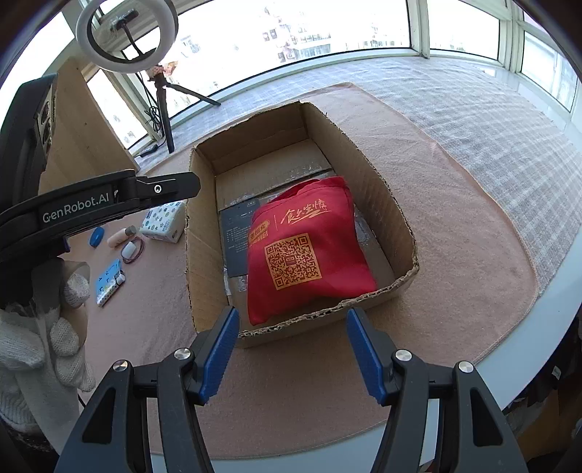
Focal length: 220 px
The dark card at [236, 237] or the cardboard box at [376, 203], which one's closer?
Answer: cardboard box
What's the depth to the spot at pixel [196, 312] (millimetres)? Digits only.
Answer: 156
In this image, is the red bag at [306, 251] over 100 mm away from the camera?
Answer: Yes
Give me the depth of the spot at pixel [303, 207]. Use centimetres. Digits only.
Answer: 18
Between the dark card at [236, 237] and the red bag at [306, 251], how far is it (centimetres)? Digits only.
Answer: 11
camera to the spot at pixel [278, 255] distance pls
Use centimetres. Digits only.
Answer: 17
